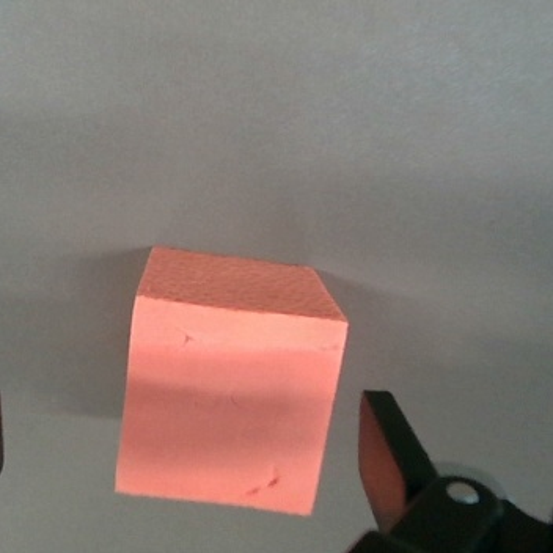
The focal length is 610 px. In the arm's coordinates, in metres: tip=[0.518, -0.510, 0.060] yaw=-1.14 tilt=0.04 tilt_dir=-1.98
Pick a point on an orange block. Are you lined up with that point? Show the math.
Orange block: pixel (230, 385)
Where the gripper would land: (180, 422)
Offset right in the image ≈ 0.014 m
Offset up in the image ≈ 0.010 m
Image right, in the arm's axes = (cos(yaw), sin(yaw)) = (cos(-1.14), sin(-1.14)) = (0.418, -0.909)
Image up, in the arm's axes = (-sin(yaw), cos(yaw)) = (0.909, 0.418)
Move = offset right × image right + offset up × image up = 0.014 × (0.418, -0.909) + 0.010 × (0.909, 0.418) = (0.015, -0.009) m
Target = tip + move = (0.518, -0.510) + (0.015, -0.009) = (0.533, -0.519) m
Length of the move = √(0.015² + (-0.009)²) = 0.017 m
Lined up (within 0.02 m)? 0.017 < 0.02, so yes
